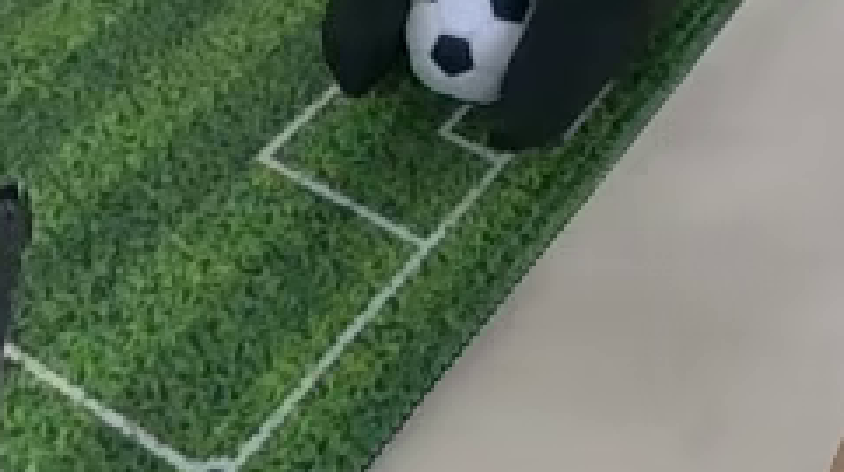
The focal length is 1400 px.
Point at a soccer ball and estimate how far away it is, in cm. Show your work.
Position in the image: (471, 5)
Endpoints: (414, 4), (515, 44)
Span in pixels = √((515 − 414)² + (44 − 4)²) = 109 px
Actual span ≈ 1.6 cm
Depth = focal length × actual span / span in pixels = 1400 × 1.6 / 109 = 20.6 cm
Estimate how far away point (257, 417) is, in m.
0.17
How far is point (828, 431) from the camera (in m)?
0.18
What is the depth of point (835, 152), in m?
0.22
